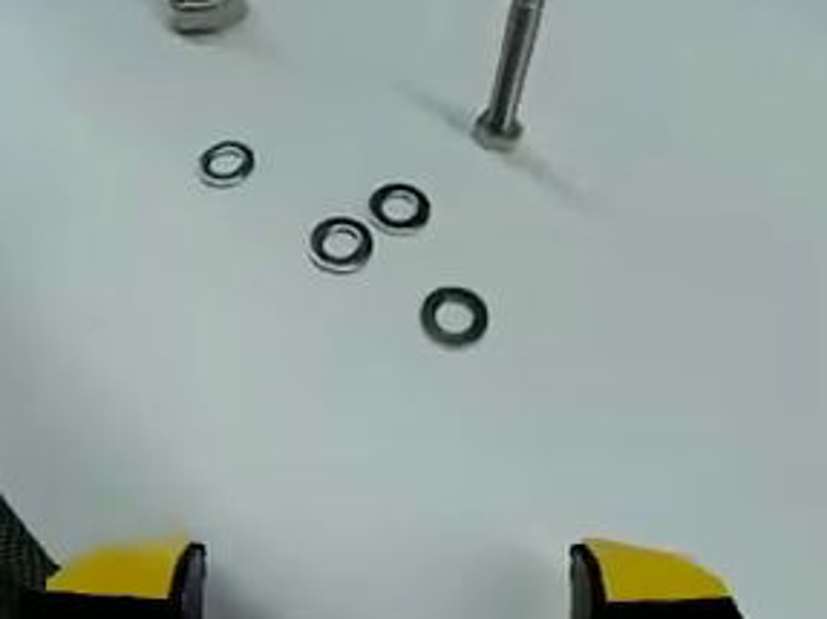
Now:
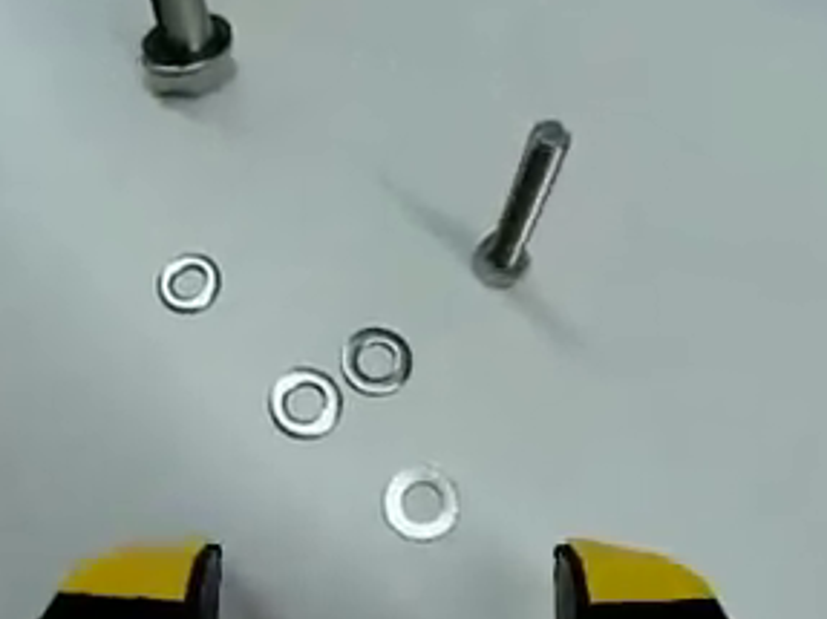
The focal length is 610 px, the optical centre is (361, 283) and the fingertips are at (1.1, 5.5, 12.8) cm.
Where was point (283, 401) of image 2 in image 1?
[319, 245]
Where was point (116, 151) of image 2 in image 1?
[145, 75]
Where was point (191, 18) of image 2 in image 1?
out of view
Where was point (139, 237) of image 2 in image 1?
[175, 134]
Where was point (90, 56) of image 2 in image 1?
[114, 8]
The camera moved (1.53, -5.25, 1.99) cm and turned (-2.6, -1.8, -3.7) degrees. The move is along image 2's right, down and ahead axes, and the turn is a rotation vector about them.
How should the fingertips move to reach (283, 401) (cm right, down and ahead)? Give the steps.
Match in image 1: (319, 245)
Lens distortion: small
Corrected for the turn = (319, 245) rotated by (2.6, 1.8, 3.7) degrees = (342, 215)
Disparity in y = 215 - 401 = -186 px
Pixels from centre = 215 - 283 = -68 px
Depth = (focal length · move down - pixels from centre · move ahead) / disparity = (610 · (-5.25) - (-68) · 1.99) / (-186) = (-3202.5 - (-135.32)) / (-186) = -3067.18 / (-186) = 16.5 cm
Right of the camera = (x - centre x) · depth / focal length = (283 - 361) · 16.5 / 610 = -2.1 cm
Down from the camera = (y - centre y) · depth / focal length = (401 - 283) · 16.5 / 610 = 3.2 cm
From the fingertips = (right, down, depth) - fingertips = (-2.1, 3.2, 16.5) - (1.1, 5.5, 12.8) = (-3.2, -2.3, 3.7) cm
Between the fingers? no
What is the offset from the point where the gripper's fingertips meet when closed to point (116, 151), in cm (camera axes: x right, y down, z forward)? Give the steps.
Match in image 1: (145, 75)
Lens distortion: too large to triangulate
Estimated depth ≈ 20.6 cm
Right of the camera ≈ -8.9 cm
Down from the camera ≈ -4.8 cm
From the fingertips = (right, down, depth) - fingertips = (-8.9, -4.8, 20.6) - (1.1, 5.5, 12.8) = (-10.0, -10.3, 7.8) cm
Between the fingers? no
